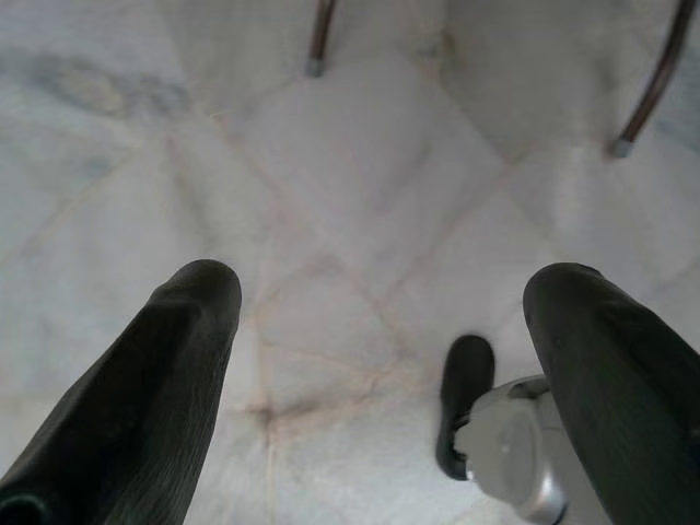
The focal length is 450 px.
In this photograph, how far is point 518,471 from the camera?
0.260m

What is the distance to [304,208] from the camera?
2.101 ft

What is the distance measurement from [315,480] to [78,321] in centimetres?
40.6

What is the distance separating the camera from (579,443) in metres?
0.080

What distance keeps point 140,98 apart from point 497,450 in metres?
0.665

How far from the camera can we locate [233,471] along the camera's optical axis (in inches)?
23.88

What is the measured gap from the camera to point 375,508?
1.962 ft

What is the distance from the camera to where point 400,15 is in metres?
0.665

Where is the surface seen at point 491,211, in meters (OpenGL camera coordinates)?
(0.198, 0.073, -0.633)

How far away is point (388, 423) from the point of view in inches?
23.93

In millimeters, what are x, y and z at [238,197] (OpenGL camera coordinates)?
(-164, 95, -645)

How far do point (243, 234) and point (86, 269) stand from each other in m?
0.234

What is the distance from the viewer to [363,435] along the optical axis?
607mm

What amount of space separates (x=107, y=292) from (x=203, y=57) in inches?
14.79

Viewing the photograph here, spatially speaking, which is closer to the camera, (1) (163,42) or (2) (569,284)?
(2) (569,284)

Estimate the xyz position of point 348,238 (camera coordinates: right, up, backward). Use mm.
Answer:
(-6, 34, -634)

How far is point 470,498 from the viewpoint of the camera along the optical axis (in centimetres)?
59.6

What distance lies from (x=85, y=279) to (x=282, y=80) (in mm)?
409

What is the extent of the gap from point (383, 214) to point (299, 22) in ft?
1.048

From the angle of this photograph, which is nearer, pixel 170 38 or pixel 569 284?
pixel 569 284

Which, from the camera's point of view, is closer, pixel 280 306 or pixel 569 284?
pixel 569 284
